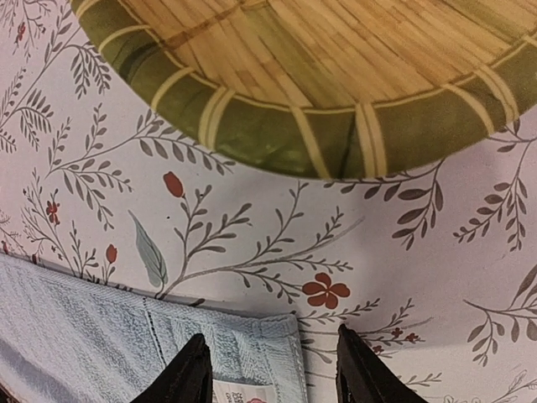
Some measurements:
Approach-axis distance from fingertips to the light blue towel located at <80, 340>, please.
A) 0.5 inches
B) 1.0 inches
B
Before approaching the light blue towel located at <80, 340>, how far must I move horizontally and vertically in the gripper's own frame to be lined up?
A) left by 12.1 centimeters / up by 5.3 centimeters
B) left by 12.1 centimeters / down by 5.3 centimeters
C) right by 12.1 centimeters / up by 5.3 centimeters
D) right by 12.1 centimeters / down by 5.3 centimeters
B
